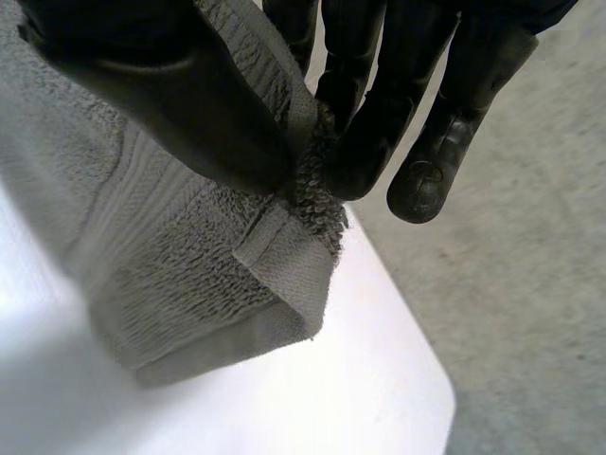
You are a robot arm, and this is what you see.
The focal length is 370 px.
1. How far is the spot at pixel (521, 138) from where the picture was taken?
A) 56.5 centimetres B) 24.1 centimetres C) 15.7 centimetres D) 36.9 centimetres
A
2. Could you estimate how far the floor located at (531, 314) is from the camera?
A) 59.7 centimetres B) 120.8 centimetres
A
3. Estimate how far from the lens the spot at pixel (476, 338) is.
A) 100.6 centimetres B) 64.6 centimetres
B
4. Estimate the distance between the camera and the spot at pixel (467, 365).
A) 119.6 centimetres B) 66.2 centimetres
B
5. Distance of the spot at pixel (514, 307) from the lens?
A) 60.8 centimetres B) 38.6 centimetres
A
